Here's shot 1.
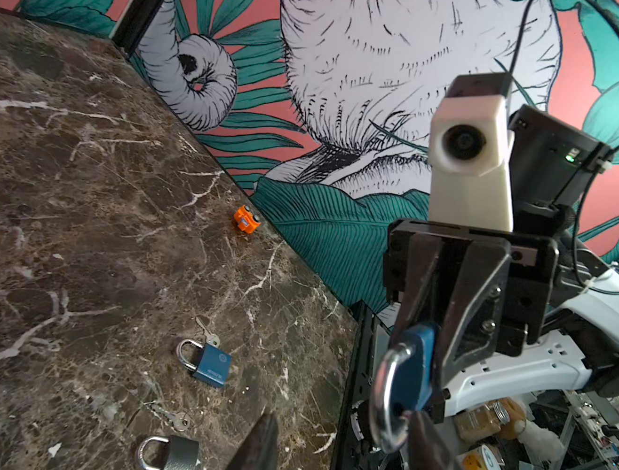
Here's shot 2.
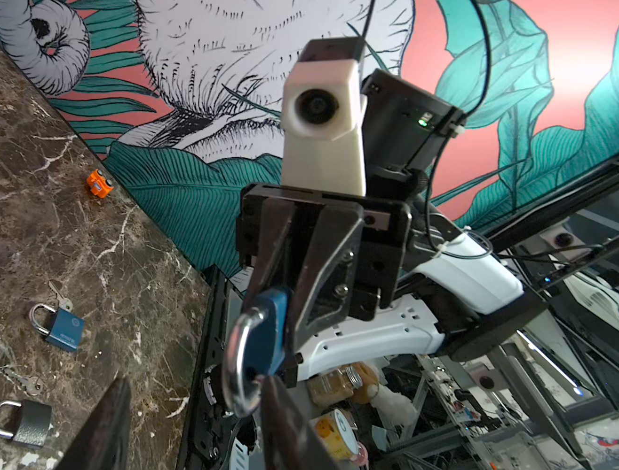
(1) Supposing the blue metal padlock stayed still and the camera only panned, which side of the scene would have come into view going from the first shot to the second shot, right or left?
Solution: right
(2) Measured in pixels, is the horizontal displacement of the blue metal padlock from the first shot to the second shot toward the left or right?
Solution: left
